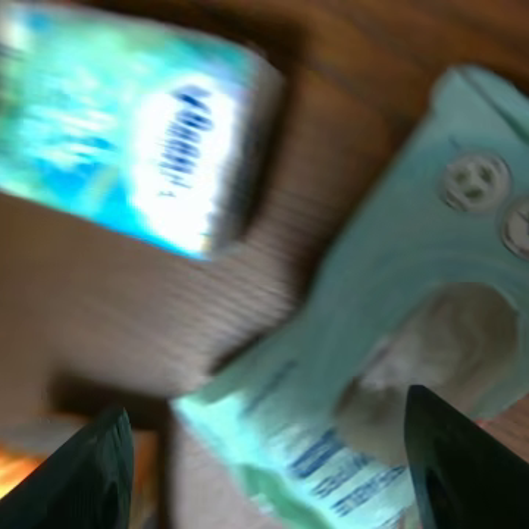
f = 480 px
[INFO] the teal packet at (509, 210) depth along approach from the gripper tips: 2.5 centimeters.
[INFO] offset from gripper axis to the teal packet at (509, 210): Right 5.4 centimeters; up 3.9 centimeters.
